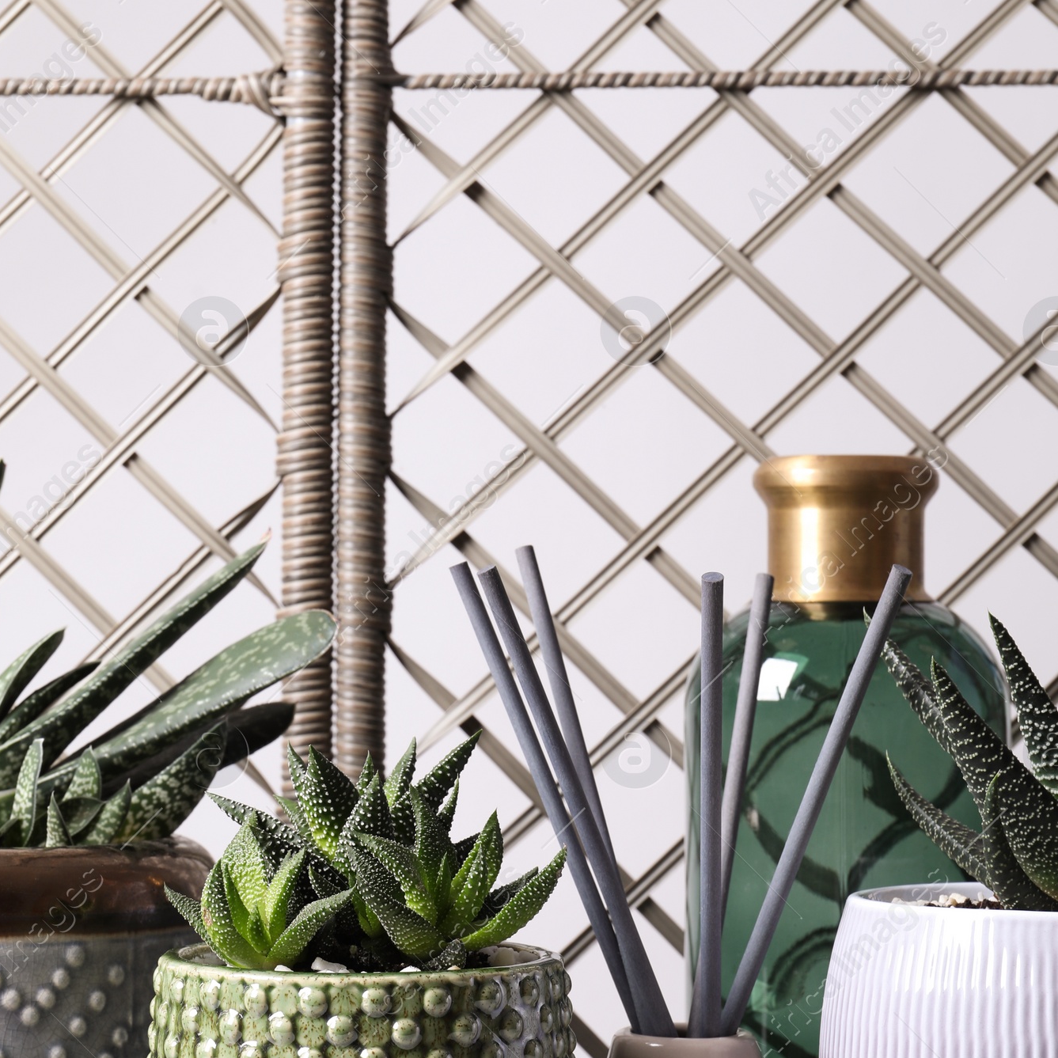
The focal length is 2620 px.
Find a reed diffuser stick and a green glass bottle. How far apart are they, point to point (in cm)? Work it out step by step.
Reed diffuser stick: at (816, 796), depth ≈ 72.0 cm
Green glass bottle: at (861, 800), depth ≈ 77.8 cm
Gap in the image plane ≈ 2.3 cm
Depth gap = 77.8 − 72.0 = 5.8 cm
Straight-line distance = √(gap in the image plane² + depth gap²) = √(2.3² + 5.8²) = 6.2 cm
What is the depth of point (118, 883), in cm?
72.6
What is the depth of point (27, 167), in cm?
88.5
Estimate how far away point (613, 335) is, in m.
0.876
